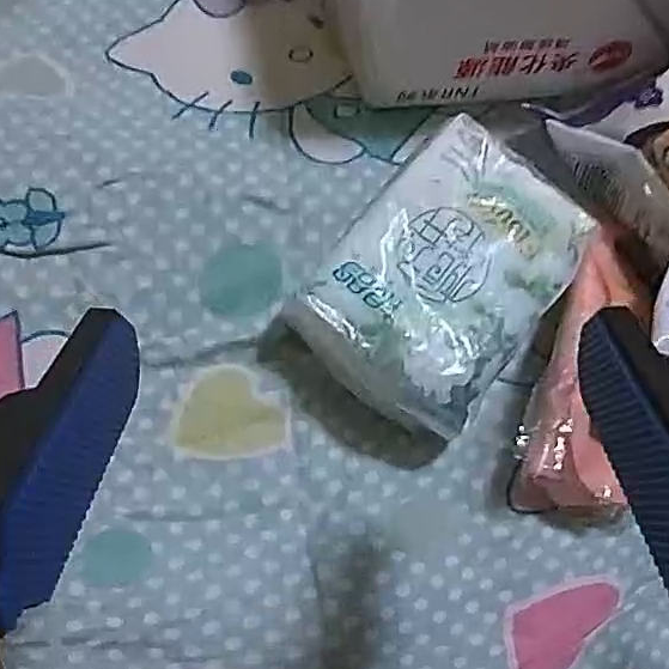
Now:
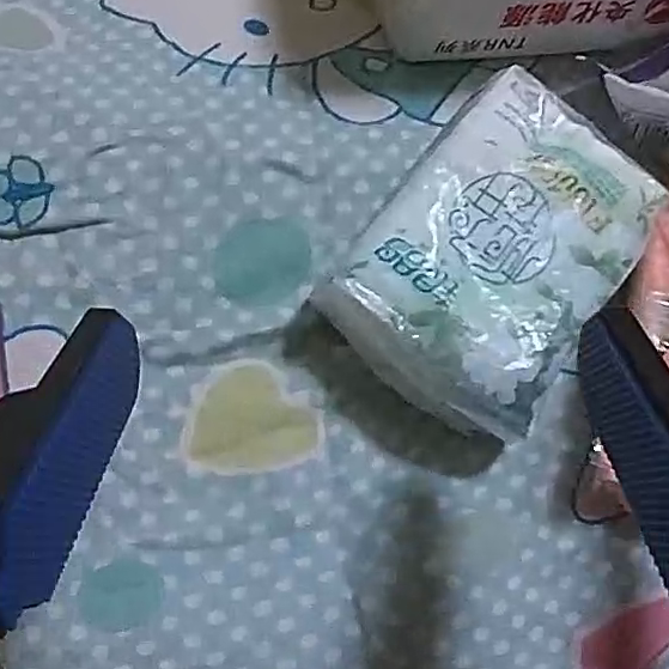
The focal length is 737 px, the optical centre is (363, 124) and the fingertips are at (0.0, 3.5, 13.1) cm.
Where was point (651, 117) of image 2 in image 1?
[590, 157]
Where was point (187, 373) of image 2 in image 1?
[176, 375]
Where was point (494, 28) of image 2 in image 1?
[449, 79]
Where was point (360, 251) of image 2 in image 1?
[321, 273]
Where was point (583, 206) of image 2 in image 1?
[517, 236]
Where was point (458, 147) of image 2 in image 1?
[408, 186]
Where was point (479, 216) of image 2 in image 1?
[422, 244]
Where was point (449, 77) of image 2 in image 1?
[409, 122]
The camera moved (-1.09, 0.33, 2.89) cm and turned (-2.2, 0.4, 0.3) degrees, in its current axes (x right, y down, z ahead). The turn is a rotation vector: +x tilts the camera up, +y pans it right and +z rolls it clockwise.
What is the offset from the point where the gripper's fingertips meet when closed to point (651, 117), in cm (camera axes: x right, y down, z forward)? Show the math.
Same point in image 1: (590, 157)
Lens distortion: too large to triangulate
Depth by eye: about 18.9 cm
Right of the camera: about 7.8 cm
Down from the camera: about -0.2 cm
Offset = (right, down, depth) - fingertips = (7.8, -0.2, 18.9) - (0.0, 3.5, 13.1) = (7.8, -3.7, 5.8) cm
Between the fingers? no
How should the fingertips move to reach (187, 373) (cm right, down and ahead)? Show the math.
Same point in image 1: (176, 375)
Lens distortion: too large to triangulate
Depth by eye: about 14.7 cm
Right of the camera: about -3.7 cm
Down from the camera: about 5.3 cm
Offset = (right, down, depth) - fingertips = (-3.7, 5.3, 14.7) - (0.0, 3.5, 13.1) = (-3.7, 1.8, 1.6) cm
Between the fingers? no
